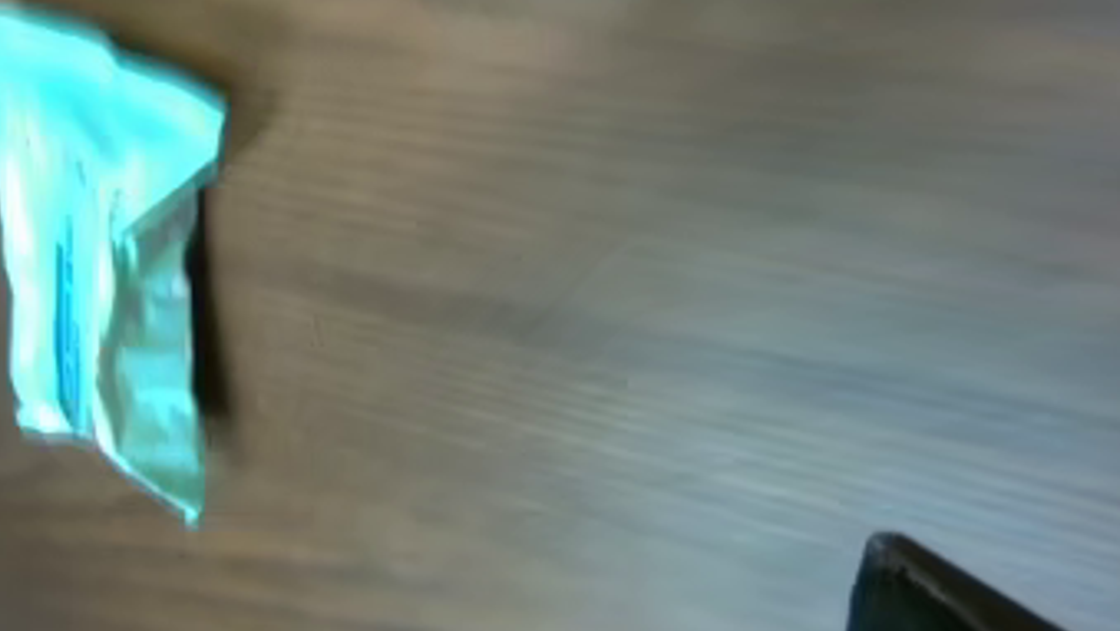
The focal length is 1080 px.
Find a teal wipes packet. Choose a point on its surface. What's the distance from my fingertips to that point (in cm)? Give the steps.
Where the fingertips would meet: at (404, 590), depth ≈ 9.5 cm
Teal wipes packet: at (104, 120), depth ≈ 25.4 cm
Forward = object depth - fingertip depth = 25.4 - 9.5 = 15.9 cm
Right of the fingertips ≈ -7.1 cm
Down from the fingertips ≈ -5.3 cm
Straight-line distance = √(forward² + right² + down²) = √(15.9² + (-7.1)² + (-5.3)²) = 18.2 cm
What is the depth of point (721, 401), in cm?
23.3
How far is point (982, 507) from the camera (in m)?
0.214
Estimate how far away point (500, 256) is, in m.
0.247
